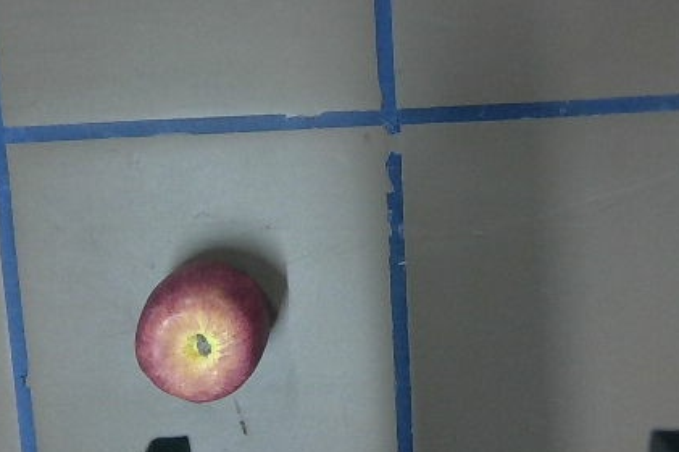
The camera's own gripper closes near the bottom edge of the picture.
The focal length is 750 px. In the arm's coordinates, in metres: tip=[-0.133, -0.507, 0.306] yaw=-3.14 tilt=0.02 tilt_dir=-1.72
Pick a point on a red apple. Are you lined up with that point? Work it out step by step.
Red apple: at (204, 323)
Going straight down, the gripper lands at: (380, 229)
Gap right in the picture ≈ -0.098 m
Gap up in the picture ≈ -0.042 m
Picture right, in the arm's axes = (cos(yaw), sin(yaw)) = (cos(-3.14), sin(-3.14)) = (-1.000, -0.002)
Picture up, in the arm's axes = (-sin(yaw), cos(yaw)) = (0.002, -1.000)
Move = gap right × picture right + gap up × picture up = -0.098 × (-1.000, -0.002) + (-0.042) × (0.002, -1.000) = (0.098, 0.042) m
Goal = tip + move = (-0.133, -0.507) + (0.098, 0.042) = (-0.035, -0.465) m
Length of the move = √(0.098² + 0.042²) = 0.107 m
Lined up (within 0.02 m)? 0.107 ≥ 0.02, so no
